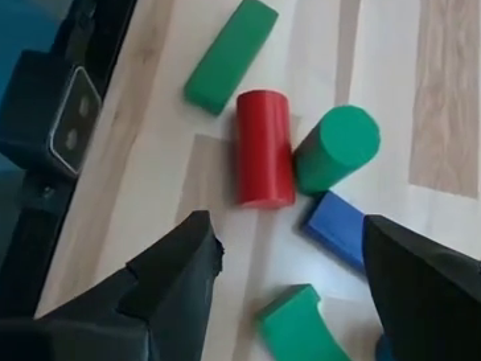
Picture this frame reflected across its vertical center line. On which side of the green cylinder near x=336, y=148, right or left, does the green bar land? right
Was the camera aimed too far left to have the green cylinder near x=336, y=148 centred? yes
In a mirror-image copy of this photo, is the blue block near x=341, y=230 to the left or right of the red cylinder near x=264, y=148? left
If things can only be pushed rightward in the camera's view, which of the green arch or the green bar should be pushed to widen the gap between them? the green arch
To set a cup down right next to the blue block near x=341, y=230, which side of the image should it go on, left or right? right
